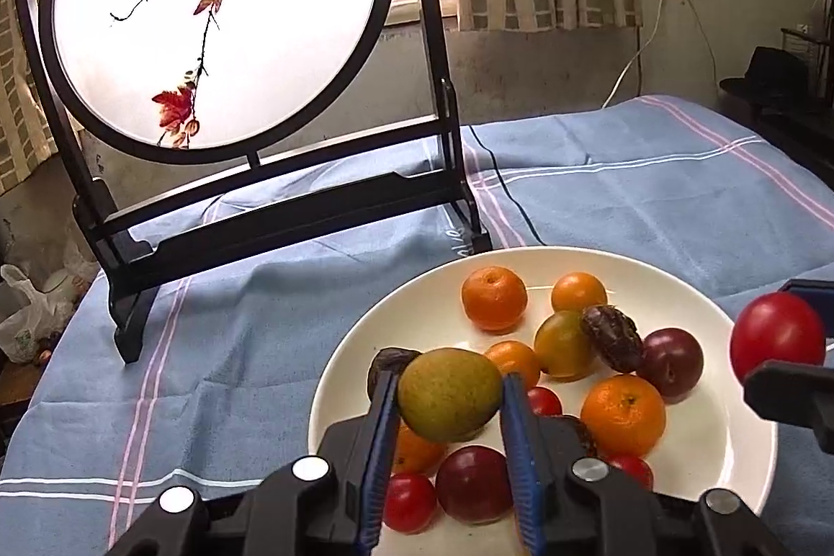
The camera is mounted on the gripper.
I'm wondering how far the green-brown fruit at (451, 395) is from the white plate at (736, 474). approx. 6.9 inches
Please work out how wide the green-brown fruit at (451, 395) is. approx. 1.1 inches
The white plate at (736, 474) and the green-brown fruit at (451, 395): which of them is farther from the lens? the white plate
